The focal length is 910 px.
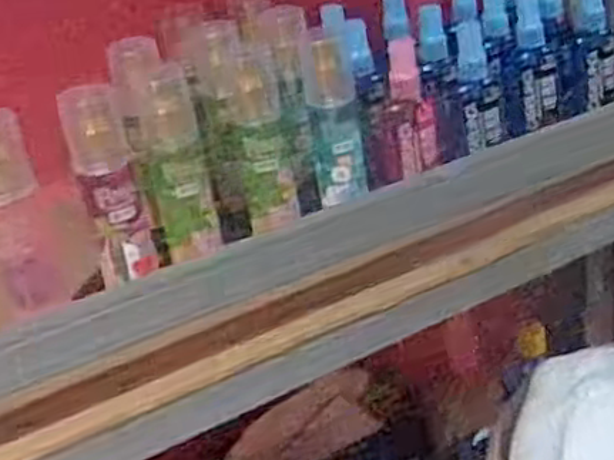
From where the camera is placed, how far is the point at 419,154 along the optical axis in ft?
2.196

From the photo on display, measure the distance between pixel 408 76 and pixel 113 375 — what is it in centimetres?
27.8

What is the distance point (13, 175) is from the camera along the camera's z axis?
23.10 inches

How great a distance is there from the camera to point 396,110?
671 millimetres

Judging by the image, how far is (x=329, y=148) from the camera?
65.0cm

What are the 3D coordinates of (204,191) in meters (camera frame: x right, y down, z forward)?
(-0.067, -0.028, 0.635)

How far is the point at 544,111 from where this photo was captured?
718 millimetres

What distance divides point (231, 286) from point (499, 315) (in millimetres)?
506

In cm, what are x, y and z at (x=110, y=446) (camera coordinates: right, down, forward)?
(-11.9, 13.2, 62.7)

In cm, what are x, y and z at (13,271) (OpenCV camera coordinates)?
(-17.7, 2.2, 61.5)

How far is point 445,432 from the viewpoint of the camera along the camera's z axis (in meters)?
1.040

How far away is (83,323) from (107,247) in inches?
1.93

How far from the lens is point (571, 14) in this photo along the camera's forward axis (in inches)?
28.84

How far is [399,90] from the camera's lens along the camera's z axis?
2.167 ft

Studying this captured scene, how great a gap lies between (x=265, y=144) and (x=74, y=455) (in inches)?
8.80

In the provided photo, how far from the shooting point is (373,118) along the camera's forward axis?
707mm
